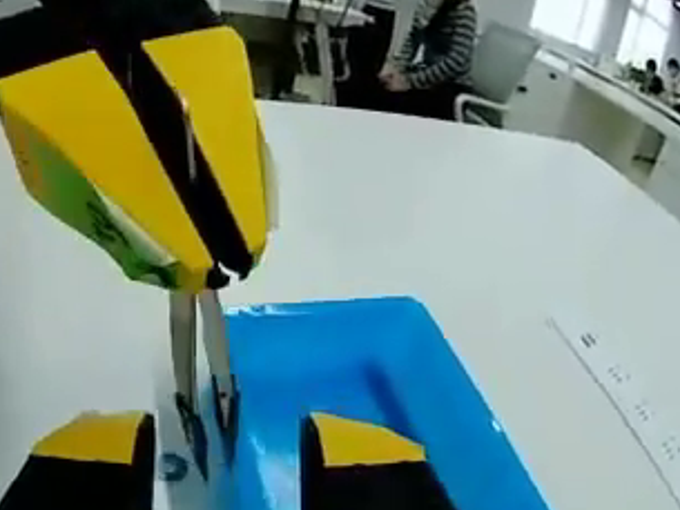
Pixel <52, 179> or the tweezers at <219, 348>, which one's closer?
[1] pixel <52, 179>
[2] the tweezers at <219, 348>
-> 1
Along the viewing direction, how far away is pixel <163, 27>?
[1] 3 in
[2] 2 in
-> 1
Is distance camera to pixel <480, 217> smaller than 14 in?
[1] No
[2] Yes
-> 1
